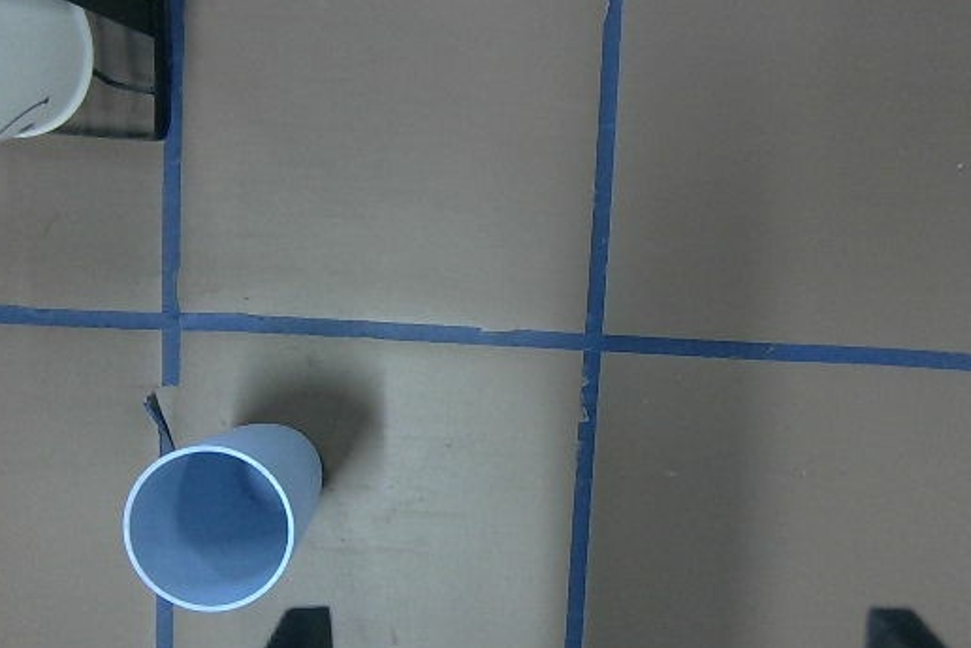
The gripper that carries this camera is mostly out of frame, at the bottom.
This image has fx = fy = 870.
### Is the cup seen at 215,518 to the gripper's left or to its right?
For the cup seen at 215,518, it's left.

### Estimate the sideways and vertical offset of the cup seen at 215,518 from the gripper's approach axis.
It's 0.182 metres left and 0.087 metres down.

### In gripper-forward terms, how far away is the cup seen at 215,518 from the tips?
Around 0.303 metres forward.

